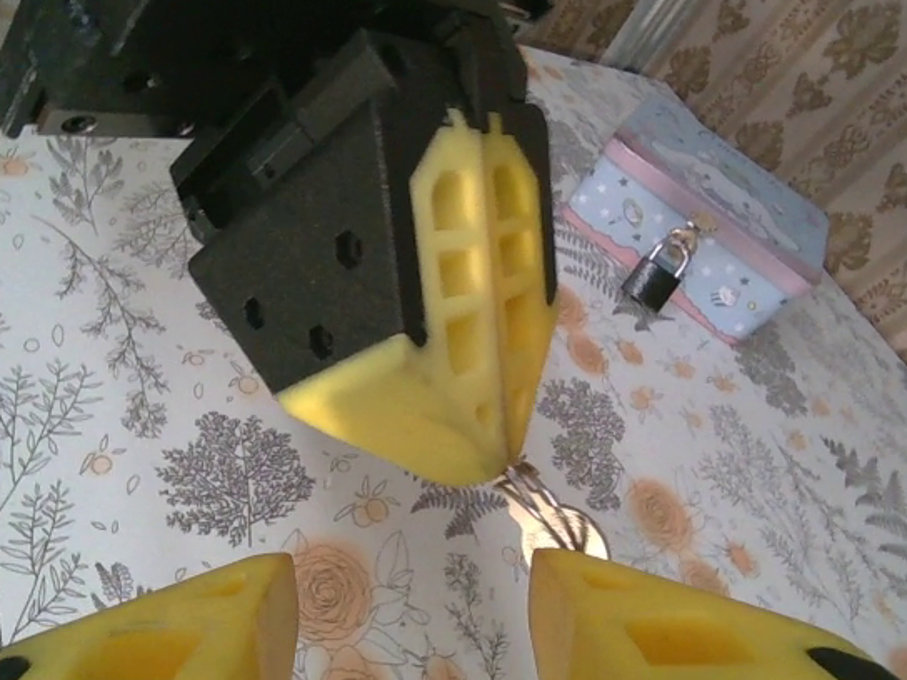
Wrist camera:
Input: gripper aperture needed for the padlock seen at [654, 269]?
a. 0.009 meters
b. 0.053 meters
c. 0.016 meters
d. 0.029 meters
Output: d
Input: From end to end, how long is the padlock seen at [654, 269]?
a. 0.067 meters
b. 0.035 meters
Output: a
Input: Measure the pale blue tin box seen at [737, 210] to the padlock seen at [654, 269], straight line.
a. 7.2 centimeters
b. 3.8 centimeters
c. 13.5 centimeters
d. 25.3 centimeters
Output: a
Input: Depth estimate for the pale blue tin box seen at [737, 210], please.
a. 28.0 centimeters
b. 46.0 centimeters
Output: b
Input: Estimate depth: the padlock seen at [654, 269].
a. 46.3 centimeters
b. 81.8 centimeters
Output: a
